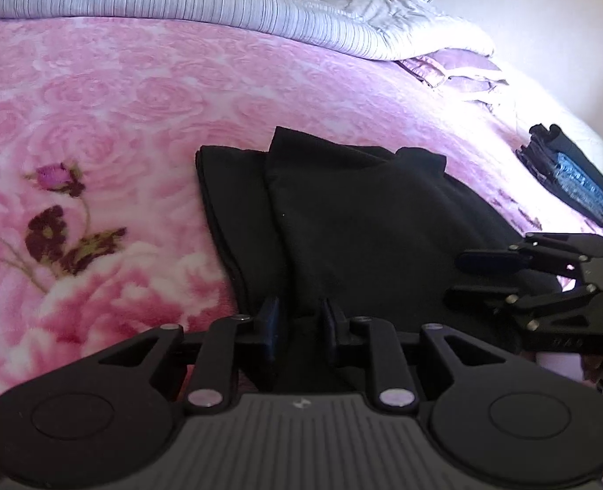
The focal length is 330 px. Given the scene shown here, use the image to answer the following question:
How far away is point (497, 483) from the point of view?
1.39 inches

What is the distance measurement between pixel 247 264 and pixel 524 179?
2.671 feet

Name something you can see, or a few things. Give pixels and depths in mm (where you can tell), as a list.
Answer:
- pink rose blanket (110,98): 273 mm
- black garment (352,217)

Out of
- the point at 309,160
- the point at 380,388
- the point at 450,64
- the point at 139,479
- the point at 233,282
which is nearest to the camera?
the point at 139,479

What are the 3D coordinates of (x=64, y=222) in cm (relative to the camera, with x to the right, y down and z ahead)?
(-14.4, -1.2, 16.0)

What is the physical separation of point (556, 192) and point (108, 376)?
3.438 feet

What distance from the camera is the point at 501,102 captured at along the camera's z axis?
1.104m

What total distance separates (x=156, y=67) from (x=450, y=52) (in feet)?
3.681

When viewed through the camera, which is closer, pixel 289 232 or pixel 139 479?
pixel 139 479

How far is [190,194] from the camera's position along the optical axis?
0.217 meters

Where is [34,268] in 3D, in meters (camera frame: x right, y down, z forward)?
(-0.144, 0.014, 0.132)

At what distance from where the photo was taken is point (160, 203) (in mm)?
201

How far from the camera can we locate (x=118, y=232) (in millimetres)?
172

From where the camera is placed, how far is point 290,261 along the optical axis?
0.616 feet

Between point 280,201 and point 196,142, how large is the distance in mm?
110

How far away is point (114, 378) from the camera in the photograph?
63 mm

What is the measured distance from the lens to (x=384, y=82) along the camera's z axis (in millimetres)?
768

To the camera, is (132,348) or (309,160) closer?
(132,348)
